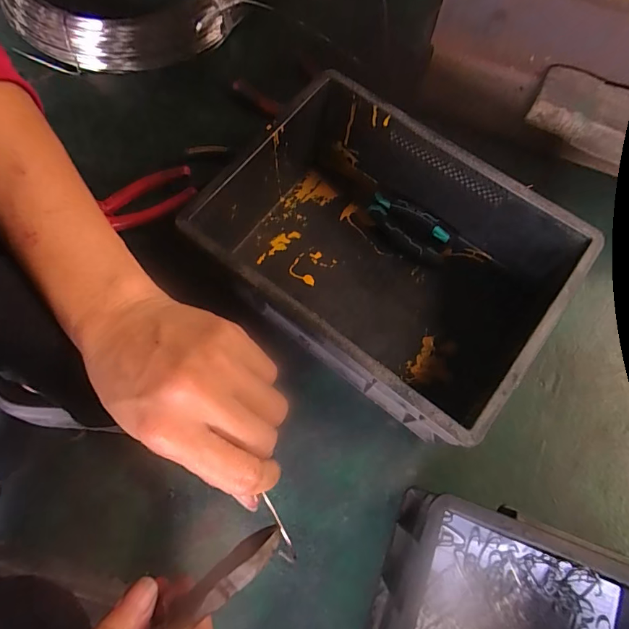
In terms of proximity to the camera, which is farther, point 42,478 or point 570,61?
point 570,61

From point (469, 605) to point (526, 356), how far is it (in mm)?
257

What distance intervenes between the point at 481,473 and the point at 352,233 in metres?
0.314

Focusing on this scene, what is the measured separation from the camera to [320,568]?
1.411 feet

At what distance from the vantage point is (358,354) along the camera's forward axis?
0.364 m

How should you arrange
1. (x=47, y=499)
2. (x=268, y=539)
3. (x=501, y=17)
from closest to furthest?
(x=268, y=539) < (x=47, y=499) < (x=501, y=17)

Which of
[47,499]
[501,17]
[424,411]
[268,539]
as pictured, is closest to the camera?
[268,539]

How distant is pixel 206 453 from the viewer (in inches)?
7.00

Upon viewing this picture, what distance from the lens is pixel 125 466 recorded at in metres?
0.456

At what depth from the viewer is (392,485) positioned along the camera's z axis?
0.452 m

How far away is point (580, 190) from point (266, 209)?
0.431m

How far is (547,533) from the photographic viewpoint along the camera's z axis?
0.339 metres

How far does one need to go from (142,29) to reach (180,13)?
0.179 feet

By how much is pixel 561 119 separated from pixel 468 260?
8.88 inches

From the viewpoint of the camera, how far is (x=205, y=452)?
17.7cm

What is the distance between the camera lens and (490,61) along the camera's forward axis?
587 mm

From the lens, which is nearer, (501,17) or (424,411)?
(424,411)

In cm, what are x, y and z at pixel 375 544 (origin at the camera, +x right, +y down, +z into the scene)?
(6.2, 23.5, 43.1)

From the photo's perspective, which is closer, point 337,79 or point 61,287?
point 61,287

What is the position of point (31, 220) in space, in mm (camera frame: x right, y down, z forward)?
(-137, -45, 204)

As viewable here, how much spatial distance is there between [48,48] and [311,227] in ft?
1.470

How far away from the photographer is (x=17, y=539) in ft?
1.364

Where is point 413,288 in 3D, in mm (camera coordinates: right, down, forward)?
(119, -32, 507)
